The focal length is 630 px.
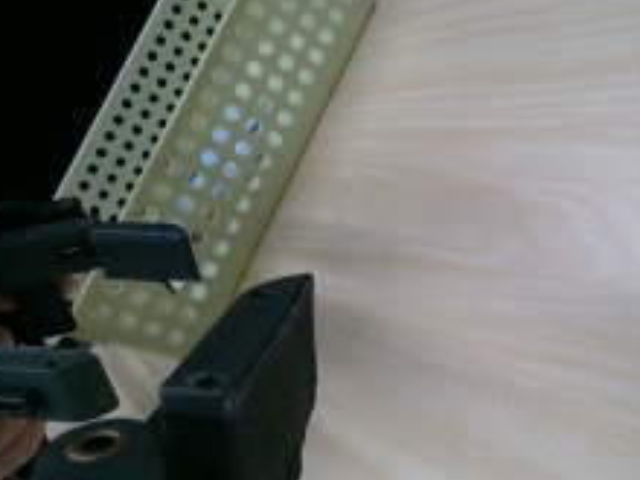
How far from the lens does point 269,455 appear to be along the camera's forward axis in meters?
0.079

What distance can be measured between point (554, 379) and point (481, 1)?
216 millimetres

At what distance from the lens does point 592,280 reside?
201 millimetres

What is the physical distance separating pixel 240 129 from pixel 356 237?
0.114 m

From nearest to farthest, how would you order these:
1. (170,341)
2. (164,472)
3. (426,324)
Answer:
(164,472) < (426,324) < (170,341)

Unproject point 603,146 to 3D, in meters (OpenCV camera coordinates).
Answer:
(0.104, -0.035, 0.221)

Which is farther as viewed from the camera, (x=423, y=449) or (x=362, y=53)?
(x=362, y=53)

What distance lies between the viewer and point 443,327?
25.0 centimetres

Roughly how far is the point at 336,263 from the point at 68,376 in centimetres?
16.3

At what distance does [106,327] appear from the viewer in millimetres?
376

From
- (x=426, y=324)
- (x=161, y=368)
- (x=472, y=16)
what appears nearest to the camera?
(x=426, y=324)

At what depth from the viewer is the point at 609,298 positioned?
0.193 meters

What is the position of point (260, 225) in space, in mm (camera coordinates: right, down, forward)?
(-36, -9, 414)

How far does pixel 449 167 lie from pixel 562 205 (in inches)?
2.95

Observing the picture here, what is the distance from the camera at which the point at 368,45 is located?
415mm

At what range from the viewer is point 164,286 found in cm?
38.7

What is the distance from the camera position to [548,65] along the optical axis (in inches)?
10.42

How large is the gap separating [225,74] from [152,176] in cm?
7.3

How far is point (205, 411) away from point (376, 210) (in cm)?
26.1

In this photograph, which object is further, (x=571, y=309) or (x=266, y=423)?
(x=571, y=309)

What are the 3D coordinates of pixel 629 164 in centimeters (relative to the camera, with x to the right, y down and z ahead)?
(10.8, -2.7, 20.8)

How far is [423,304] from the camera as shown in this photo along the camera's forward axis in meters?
0.266
